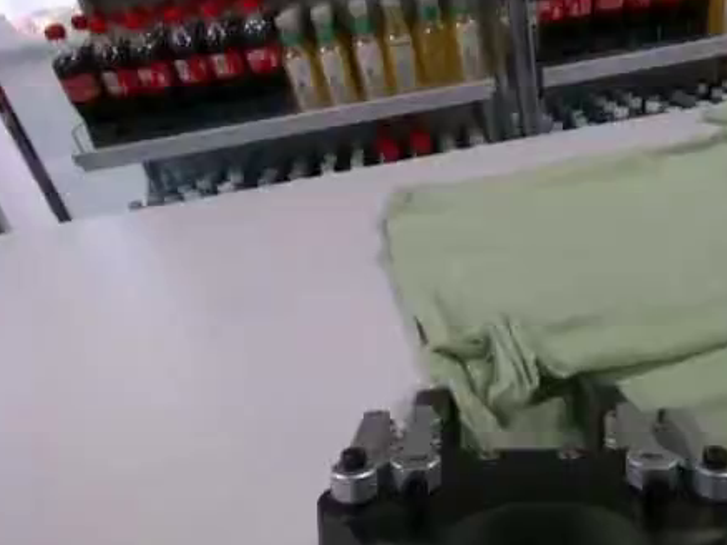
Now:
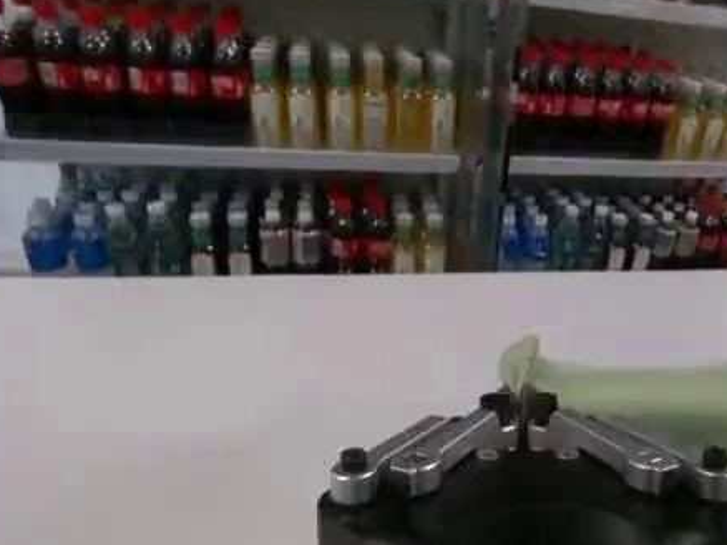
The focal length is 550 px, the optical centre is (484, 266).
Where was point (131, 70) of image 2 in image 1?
[178, 63]
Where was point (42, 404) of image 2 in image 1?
[104, 291]
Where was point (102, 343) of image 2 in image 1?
[151, 248]
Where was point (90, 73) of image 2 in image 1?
[145, 74]
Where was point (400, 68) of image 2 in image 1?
[418, 4]
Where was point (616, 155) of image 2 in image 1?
[658, 43]
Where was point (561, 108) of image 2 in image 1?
[588, 6]
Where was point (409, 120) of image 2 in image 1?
[436, 53]
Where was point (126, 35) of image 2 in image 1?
[168, 33]
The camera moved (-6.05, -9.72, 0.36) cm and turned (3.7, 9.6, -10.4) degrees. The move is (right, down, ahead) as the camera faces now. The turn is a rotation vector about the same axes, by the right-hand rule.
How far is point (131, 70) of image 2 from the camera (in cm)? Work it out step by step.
Match in image 1: (178, 63)
Lens distortion: small
Without the rotation = (178, 63) rotated by (-3.7, -9.6, 10.4) degrees = (99, 18)
Shift in y = 18 - 70 = -52 px
Pixels from centre = 18 - 266 = -248 px
Depth = (focal length · move down - pixels from centre · move ahead) / shift = (550 · (-9.72) - (-248) · 0.36) / (-52) = (-5346 - (-89.28)) / (-52) = -5256.72 / (-52) = 101.1 cm
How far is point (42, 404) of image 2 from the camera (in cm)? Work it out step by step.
Match in image 1: (104, 291)
Lens distortion: small
Without the rotation = (104, 291) rotated by (-3.7, -9.6, 10.4) degrees = (-53, 244)
Shift in y = 244 - 404 = -160 px
Pixels from centre = 244 - 266 = -22 px
Depth = (focal length · move down - pixels from centre · move ahead) / shift = (550 · (-9.72) - (-22) · 0.36) / (-160) = (-5346 - (-7.92)) / (-160) = -5338.08 / (-160) = 33.4 cm
